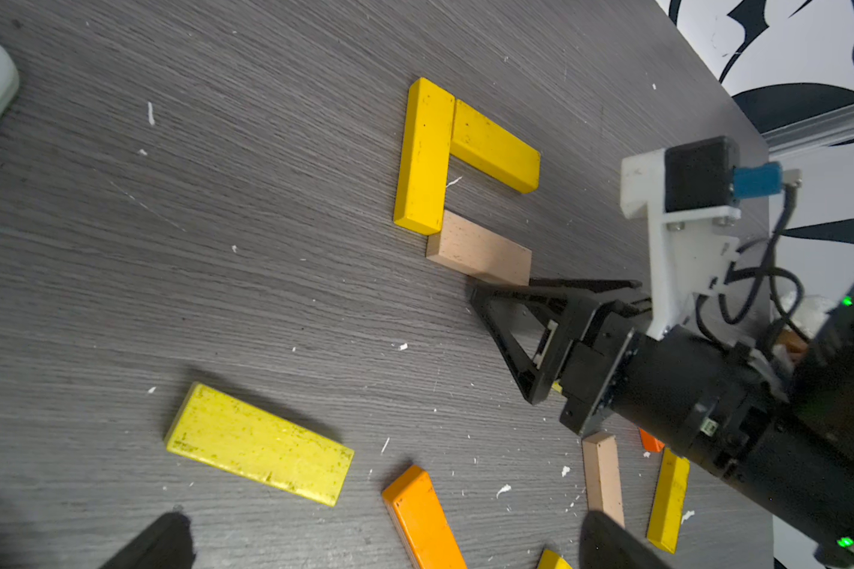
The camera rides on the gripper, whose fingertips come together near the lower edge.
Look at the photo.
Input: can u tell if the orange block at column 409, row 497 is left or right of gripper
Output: right
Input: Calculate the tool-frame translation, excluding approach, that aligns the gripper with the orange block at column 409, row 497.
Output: right: 2.1 centimeters / down: 10.7 centimeters
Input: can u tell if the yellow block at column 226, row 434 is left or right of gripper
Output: left
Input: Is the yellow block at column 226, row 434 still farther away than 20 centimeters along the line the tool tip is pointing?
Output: no
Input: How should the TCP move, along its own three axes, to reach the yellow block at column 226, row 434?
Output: left: 6.7 centimeters / down: 4.1 centimeters / forward: 7.6 centimeters
